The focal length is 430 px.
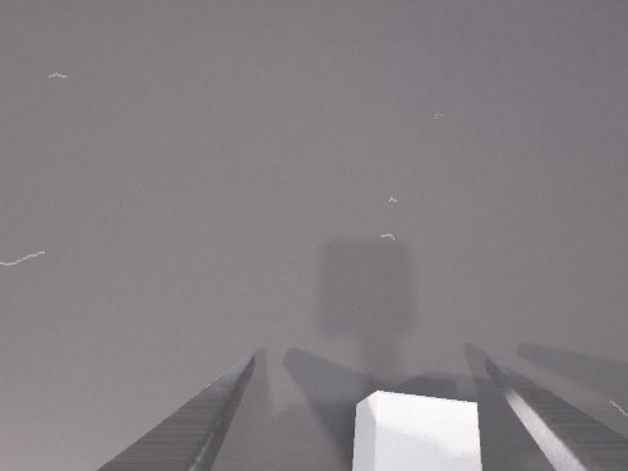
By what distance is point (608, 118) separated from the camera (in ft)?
0.824

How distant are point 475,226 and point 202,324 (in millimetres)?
127

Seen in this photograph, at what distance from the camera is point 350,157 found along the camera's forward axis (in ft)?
0.669

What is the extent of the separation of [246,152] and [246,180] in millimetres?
16

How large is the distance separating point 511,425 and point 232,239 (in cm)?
12.7

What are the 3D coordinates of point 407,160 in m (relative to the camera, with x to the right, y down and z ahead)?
(0.047, -0.037, 0.209)

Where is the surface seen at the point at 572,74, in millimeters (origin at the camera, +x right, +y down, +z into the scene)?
(171, -106, 267)

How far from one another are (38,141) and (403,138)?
161 millimetres

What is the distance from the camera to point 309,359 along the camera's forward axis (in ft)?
0.509

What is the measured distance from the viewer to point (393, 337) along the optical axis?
0.536 ft

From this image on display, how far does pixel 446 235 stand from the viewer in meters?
0.190

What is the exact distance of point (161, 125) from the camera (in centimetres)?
19.6

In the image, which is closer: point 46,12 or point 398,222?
point 398,222

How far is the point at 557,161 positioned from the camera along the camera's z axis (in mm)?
225

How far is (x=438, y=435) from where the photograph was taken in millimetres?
121

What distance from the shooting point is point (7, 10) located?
0.708ft

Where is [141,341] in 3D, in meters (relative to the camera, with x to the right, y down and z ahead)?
(-0.058, 0.036, 0.151)

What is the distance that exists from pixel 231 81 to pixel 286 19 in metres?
0.061

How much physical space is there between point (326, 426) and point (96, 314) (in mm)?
87
